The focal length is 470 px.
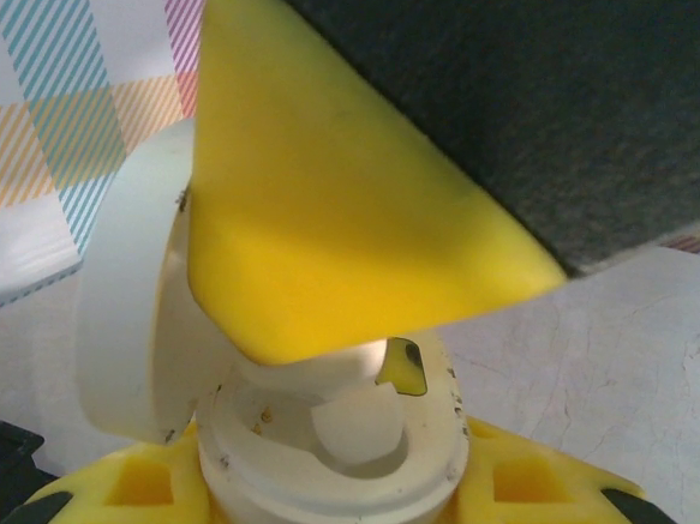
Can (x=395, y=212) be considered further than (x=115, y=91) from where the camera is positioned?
No

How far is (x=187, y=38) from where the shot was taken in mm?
550

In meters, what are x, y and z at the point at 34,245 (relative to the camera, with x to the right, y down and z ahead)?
(-0.316, -0.017, 0.456)

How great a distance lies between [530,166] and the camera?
1.25 inches

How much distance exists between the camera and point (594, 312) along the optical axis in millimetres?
423

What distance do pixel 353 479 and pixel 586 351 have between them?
1.234ft

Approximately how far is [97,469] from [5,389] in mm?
353

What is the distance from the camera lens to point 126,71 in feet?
1.62

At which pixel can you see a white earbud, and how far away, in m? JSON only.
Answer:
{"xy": [362, 425], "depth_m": 0.061}

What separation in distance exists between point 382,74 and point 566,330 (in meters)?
0.41

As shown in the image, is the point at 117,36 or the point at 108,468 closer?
the point at 108,468

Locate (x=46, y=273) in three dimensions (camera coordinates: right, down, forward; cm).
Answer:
(-31.5, 1.2, 47.2)

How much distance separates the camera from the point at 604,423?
1.035 feet

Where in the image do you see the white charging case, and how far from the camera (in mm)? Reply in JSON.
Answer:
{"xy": [325, 468], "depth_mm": 55}

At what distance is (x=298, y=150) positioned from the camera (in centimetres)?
3.6

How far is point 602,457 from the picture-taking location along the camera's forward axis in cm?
29.3

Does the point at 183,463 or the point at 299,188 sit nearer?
the point at 299,188

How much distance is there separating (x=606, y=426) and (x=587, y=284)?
183 millimetres

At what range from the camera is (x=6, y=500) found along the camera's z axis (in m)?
0.23
